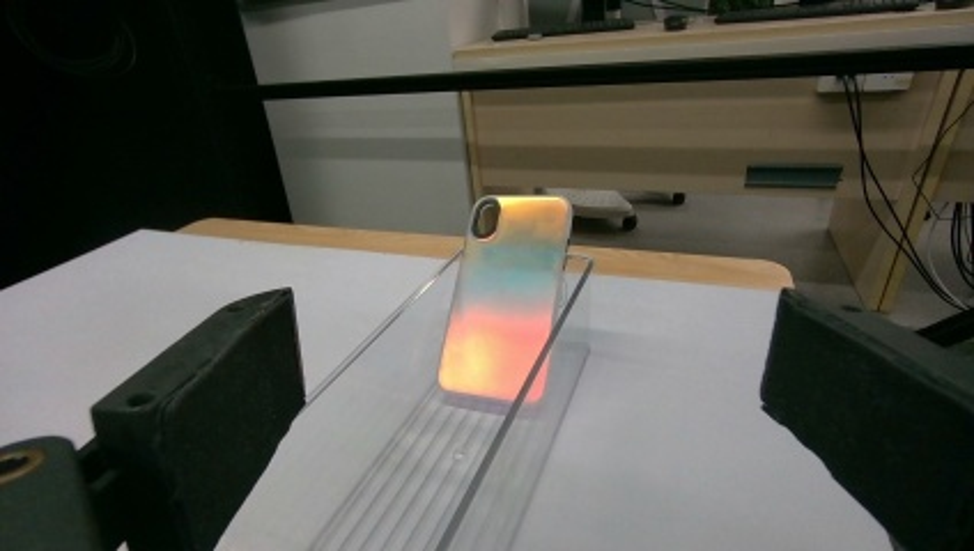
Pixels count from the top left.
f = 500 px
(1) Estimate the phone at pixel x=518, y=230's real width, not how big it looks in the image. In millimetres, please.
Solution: ~71 millimeters.
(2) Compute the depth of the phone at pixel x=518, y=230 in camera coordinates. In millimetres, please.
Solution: ~345 millimeters.
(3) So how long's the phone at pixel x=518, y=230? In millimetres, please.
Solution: ~142 millimeters.
